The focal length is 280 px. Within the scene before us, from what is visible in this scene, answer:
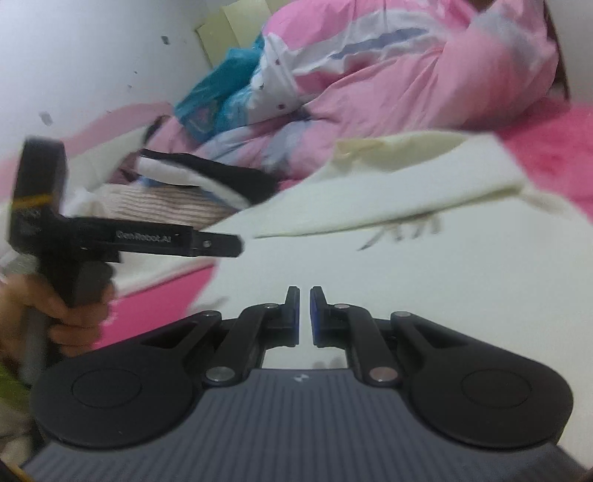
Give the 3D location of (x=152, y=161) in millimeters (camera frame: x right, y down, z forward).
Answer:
(-313, -145, 503)

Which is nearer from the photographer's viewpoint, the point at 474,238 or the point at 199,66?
the point at 474,238

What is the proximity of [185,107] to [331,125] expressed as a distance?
52.6 centimetres

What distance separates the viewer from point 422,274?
0.746 ft

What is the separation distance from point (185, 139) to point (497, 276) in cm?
104.1

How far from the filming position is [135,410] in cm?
3.9

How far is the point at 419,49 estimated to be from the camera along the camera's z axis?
0.493 m

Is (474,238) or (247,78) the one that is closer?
(474,238)

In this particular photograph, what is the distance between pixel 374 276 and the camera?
25.3 centimetres

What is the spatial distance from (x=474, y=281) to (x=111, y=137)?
1.646 m

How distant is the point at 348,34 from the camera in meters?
0.565

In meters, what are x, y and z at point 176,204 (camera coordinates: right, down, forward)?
(-0.271, -0.057, 0.550)

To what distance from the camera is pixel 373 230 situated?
0.327 m

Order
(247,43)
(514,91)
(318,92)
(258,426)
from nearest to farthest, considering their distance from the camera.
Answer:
(258,426), (514,91), (318,92), (247,43)

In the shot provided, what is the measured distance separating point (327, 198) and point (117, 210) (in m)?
0.418

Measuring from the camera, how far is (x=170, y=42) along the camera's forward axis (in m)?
1.684

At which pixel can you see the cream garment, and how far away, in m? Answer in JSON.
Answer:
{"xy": [426, 281], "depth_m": 0.218}

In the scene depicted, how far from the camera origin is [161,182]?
54.5cm
